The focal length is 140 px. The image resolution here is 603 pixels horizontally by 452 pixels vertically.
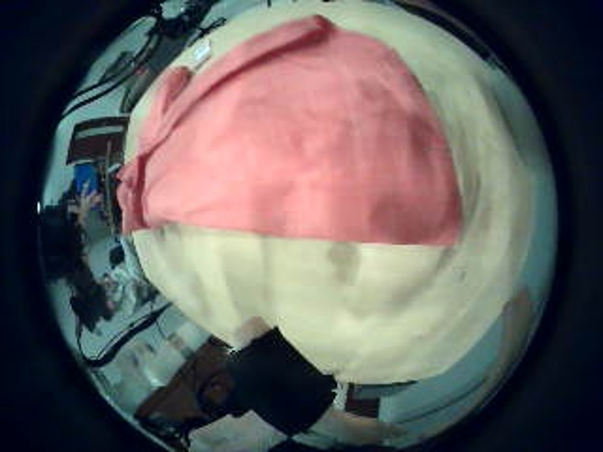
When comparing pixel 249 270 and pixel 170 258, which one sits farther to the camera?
pixel 170 258

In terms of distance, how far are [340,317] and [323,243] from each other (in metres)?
0.105

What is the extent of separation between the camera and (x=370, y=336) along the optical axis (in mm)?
150

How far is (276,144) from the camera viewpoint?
12.2 cm

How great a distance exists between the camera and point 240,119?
0.119 meters

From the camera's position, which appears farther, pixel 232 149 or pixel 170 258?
pixel 170 258

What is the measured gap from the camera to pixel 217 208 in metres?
0.136

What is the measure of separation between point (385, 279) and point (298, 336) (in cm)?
16.3

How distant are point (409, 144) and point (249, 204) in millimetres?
152

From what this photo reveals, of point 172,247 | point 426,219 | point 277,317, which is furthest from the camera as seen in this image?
point 172,247

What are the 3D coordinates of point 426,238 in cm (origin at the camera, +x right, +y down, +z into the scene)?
(11.2, 1.4, 9.4)

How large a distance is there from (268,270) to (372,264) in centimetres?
11.7

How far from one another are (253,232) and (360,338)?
0.678 ft

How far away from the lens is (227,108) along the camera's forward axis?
119 millimetres

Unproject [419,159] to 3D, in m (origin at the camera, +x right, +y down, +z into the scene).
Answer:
(0.097, -0.050, 0.083)

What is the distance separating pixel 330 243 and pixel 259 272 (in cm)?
9.9

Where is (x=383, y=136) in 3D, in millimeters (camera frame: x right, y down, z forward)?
(69, -68, 91)

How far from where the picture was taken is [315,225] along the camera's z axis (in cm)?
12.5

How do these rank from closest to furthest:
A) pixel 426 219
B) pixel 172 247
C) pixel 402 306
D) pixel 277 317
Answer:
pixel 426 219 → pixel 402 306 → pixel 277 317 → pixel 172 247

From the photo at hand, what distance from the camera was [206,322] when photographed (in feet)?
0.972

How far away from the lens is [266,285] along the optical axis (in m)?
0.175

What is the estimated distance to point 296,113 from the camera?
0.109m

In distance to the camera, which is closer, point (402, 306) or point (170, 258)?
point (402, 306)
